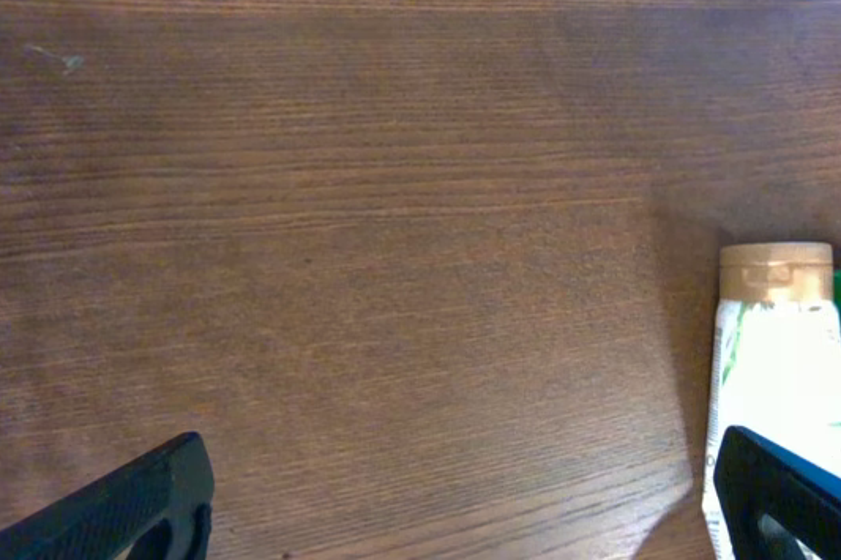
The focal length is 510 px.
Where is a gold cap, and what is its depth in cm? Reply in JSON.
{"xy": [772, 270], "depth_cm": 23.6}
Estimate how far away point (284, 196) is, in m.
0.238
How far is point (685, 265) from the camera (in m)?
0.277
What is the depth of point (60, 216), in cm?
21.8
